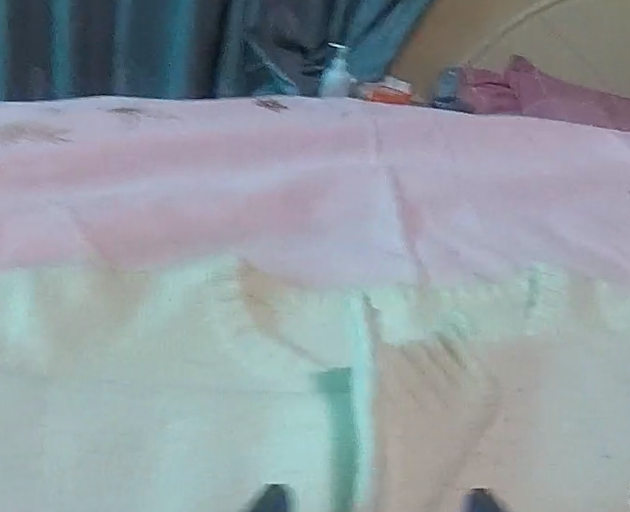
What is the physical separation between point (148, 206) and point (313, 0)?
126.0 centimetres

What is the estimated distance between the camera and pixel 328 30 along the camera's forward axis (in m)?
1.47

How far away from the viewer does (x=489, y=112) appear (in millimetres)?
1478

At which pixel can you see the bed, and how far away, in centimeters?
(479,190), 38.2 centimeters

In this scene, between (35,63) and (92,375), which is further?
(35,63)

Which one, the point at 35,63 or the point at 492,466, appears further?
the point at 35,63

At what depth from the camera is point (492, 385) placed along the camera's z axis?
231 millimetres

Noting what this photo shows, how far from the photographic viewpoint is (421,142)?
419mm

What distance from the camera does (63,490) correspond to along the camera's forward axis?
170 mm

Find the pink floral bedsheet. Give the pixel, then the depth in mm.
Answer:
(396, 181), 366 mm

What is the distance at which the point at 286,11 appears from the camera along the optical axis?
4.611 feet

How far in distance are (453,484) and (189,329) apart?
116mm

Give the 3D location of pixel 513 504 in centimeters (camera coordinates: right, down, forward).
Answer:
(6.5, 8.2, 18.6)

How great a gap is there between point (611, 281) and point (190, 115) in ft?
0.94

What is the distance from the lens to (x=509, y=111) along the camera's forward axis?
1488mm

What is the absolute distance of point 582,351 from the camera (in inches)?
10.13

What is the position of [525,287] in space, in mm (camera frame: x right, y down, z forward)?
(103, 14, 294)

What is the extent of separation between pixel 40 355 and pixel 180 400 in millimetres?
58

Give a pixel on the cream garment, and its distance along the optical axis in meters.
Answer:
(146,390), 0.209 meters

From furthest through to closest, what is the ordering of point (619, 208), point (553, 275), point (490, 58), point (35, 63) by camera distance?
point (490, 58)
point (35, 63)
point (619, 208)
point (553, 275)
